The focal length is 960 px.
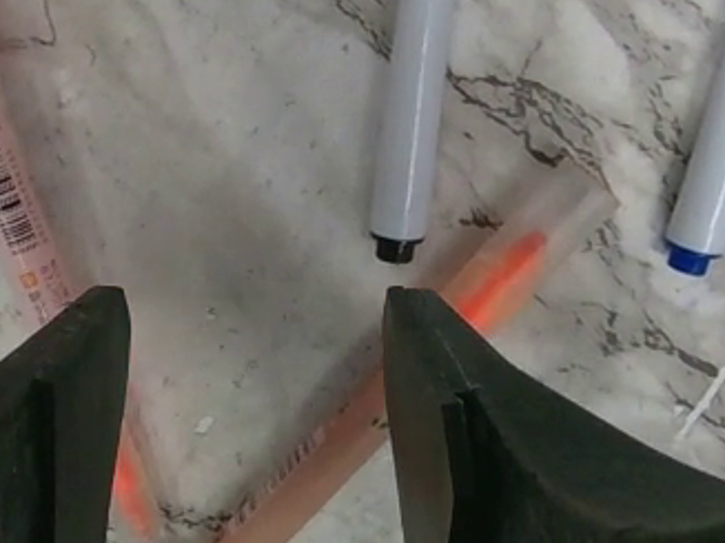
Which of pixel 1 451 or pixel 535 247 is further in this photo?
pixel 535 247

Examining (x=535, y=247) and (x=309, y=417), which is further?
(x=309, y=417)

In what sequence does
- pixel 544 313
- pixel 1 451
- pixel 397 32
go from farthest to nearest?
pixel 544 313
pixel 397 32
pixel 1 451

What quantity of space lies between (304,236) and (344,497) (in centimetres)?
5.6

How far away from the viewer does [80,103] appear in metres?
0.169

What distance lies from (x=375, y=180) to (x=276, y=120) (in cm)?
2.1

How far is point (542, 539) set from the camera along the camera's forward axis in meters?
0.067

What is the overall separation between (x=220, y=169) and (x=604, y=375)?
0.271ft

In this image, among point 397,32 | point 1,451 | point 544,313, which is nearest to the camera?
point 1,451

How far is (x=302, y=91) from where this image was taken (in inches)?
6.64

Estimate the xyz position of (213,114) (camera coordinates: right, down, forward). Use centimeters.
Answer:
(-2.7, -2.8, 17.0)

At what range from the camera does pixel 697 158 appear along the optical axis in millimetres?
169

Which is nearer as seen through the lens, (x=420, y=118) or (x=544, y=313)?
(x=420, y=118)

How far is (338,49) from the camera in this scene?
0.545 ft

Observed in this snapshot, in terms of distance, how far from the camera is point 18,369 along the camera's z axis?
10.6cm

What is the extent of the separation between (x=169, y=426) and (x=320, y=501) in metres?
0.033

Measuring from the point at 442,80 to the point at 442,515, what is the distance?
8.3 centimetres

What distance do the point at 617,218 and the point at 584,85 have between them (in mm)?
25

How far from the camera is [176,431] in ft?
0.631

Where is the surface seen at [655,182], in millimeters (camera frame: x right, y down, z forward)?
(52, -16, 175)

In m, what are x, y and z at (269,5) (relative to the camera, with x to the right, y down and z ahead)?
(-0.016, -0.046, 0.163)

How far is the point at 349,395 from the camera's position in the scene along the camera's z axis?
188 mm

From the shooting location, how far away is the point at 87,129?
0.560ft
